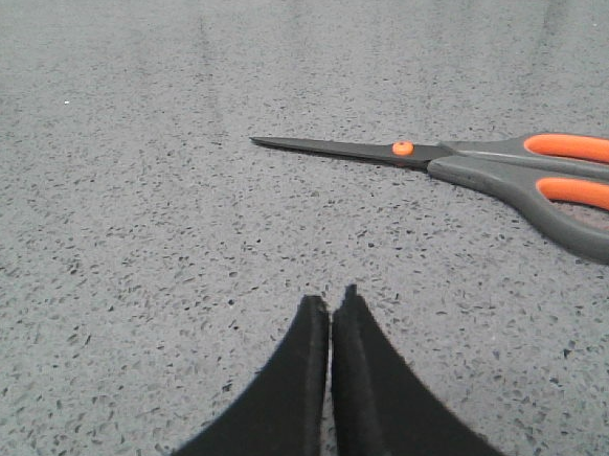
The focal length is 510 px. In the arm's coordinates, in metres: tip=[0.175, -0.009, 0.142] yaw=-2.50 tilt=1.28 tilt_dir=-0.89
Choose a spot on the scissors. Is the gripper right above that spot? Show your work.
Scissors: at (499, 165)
Spot straight below the gripper: (343, 430)
Gap right in the picture ≈ 0.072 m
Gap up in the picture ≈ 0.116 m
Picture right, in the arm's axes = (cos(yaw), sin(yaw)) = (cos(-2.50), sin(-2.50)) = (-0.801, -0.598)
Picture up, in the arm's axes = (-sin(yaw), cos(yaw)) = (0.598, -0.801)
Move = gap right × picture right + gap up × picture up = 0.072 × (-0.801, -0.598) + 0.116 × (0.598, -0.801) = (0.012, -0.136) m
Goal = tip + move = (0.175, -0.009) + (0.012, -0.136) = (0.187, -0.145) m
Length of the move = √(0.012² + (-0.136)²) = 0.137 m
Lined up (within 0.02 m)? 0.137 ≥ 0.02, so no
